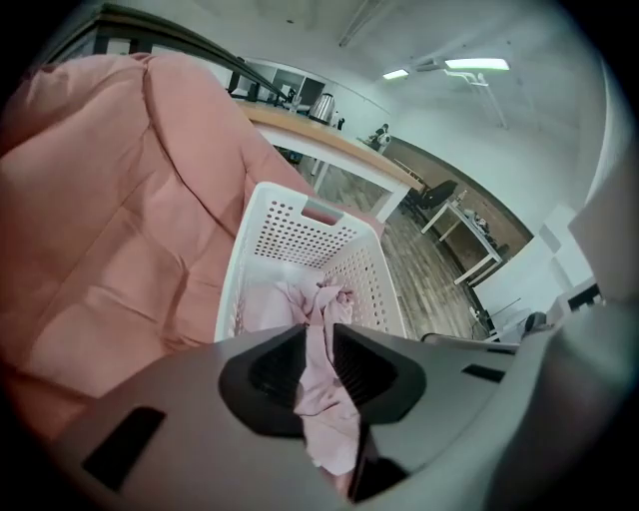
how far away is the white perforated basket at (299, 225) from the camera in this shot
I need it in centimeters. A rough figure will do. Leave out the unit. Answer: 29
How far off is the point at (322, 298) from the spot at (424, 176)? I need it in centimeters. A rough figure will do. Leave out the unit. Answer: 421
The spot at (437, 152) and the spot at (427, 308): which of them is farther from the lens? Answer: spot at (437, 152)
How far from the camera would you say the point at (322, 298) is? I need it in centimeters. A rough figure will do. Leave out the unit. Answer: 27
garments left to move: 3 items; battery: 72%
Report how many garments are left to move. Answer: 3 items
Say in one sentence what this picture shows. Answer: A gripper holds a pale pink cloth at a white basket beside a large pink padded seat, in a room with tables and ceiling lights.
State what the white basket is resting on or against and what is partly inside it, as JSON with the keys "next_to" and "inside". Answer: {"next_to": "large pink padded cushion or seat", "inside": "pale pink cloth"}
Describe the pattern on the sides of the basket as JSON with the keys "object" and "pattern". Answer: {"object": "basket", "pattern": "rows of small holes"}
